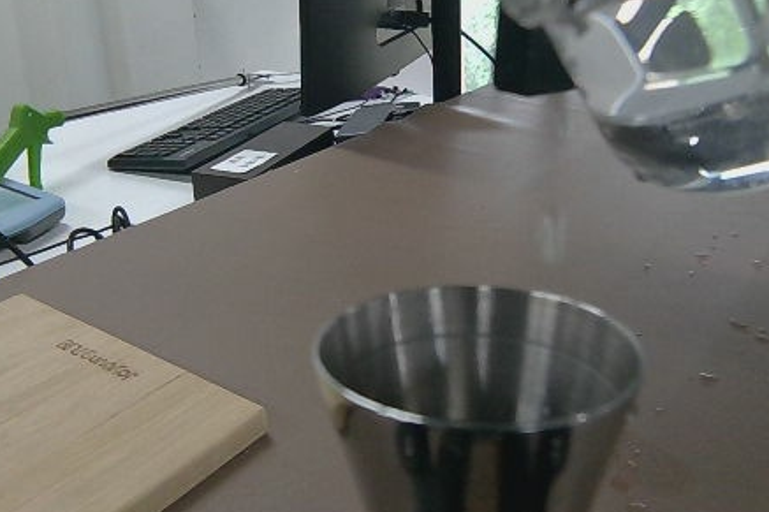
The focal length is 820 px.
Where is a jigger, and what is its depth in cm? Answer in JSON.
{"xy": [479, 398], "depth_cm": 18.6}
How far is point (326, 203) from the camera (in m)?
0.785
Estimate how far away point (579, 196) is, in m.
0.793
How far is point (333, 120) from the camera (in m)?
1.243
